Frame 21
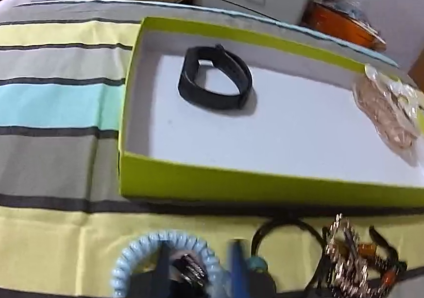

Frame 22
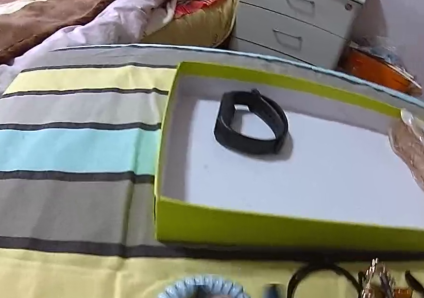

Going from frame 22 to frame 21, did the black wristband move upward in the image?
yes
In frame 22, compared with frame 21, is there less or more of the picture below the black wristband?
less
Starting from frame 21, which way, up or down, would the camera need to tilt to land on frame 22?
up
